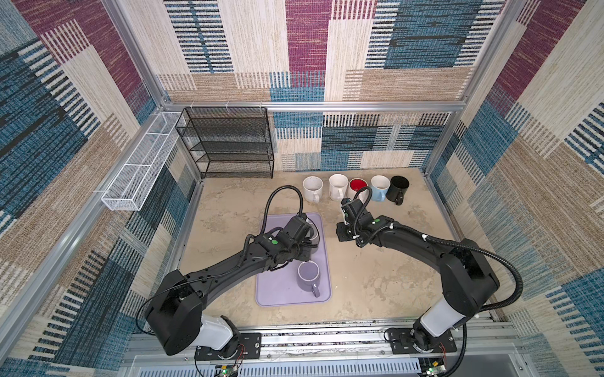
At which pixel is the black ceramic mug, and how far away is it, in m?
(399, 185), 1.043 m
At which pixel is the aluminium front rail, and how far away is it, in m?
(498, 349), 0.746 m
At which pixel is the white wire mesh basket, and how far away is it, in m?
(131, 188), 0.720 m
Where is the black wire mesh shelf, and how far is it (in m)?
(224, 142), 1.121 m
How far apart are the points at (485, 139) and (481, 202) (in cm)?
23.2
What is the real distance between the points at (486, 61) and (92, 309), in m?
1.441
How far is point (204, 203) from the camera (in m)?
1.117
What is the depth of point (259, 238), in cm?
59.5
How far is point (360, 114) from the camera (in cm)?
103.5
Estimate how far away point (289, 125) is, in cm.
107.0
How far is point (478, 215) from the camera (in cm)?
92.4
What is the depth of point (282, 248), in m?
0.588
